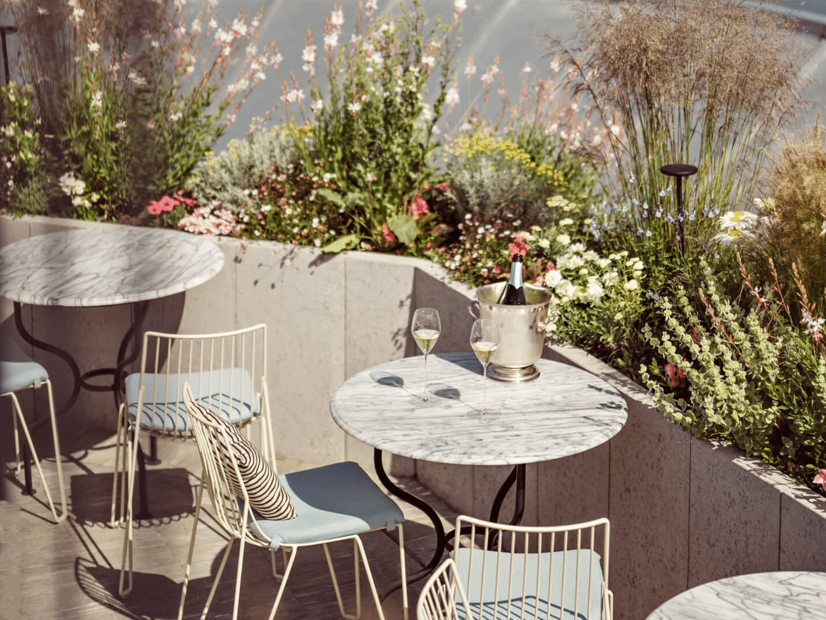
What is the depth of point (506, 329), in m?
3.670
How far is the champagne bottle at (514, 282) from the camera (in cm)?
369.1
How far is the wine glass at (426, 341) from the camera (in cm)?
364.6
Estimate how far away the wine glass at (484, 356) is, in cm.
361.5
